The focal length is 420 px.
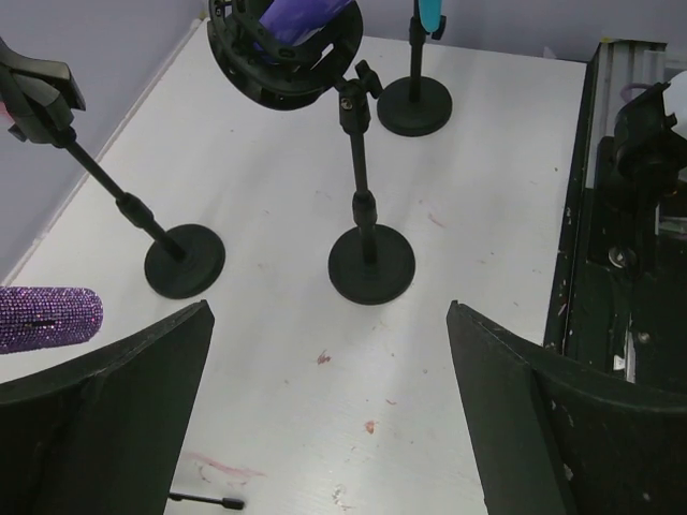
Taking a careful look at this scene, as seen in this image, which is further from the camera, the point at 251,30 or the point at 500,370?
the point at 251,30

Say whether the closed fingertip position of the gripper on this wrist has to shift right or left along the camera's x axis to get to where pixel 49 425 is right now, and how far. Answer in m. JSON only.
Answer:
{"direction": "left", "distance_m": 0.044}

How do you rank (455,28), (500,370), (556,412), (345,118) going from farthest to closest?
(455,28) > (345,118) > (500,370) > (556,412)

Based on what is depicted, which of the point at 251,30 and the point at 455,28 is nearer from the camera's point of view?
the point at 251,30

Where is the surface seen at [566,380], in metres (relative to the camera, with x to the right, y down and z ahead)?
(0.042, 0.022, 0.080)

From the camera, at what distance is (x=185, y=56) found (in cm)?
78.3

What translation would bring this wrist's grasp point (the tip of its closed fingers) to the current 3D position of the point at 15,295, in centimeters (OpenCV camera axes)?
(-17.8, 0.0, 8.3)

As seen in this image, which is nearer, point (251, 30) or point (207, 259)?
point (251, 30)

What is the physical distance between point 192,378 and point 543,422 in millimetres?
103

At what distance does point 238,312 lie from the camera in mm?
533

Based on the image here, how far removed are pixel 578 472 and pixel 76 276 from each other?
0.67 meters

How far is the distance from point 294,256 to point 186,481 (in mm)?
288

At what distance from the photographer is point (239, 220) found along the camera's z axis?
59.8cm

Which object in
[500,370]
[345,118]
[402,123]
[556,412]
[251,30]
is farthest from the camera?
[402,123]

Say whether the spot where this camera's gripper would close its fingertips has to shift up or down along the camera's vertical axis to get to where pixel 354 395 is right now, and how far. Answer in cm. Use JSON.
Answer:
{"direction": "down", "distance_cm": 13.0}

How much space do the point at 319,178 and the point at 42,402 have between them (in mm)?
566

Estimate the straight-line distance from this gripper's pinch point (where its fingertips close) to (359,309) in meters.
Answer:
0.37

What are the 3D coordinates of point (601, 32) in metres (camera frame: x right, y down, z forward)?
(0.402, -0.362, 0.655)

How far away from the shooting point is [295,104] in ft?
0.97

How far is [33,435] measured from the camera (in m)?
0.07

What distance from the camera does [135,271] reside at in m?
0.58

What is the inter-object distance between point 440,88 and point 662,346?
456 mm

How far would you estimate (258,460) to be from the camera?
1.483 feet

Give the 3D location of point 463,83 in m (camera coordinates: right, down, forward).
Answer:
(0.187, -0.287, 0.667)

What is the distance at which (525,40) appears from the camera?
2.305 ft

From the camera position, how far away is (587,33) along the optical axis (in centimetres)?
66.2

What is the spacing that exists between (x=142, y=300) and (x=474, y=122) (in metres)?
0.54
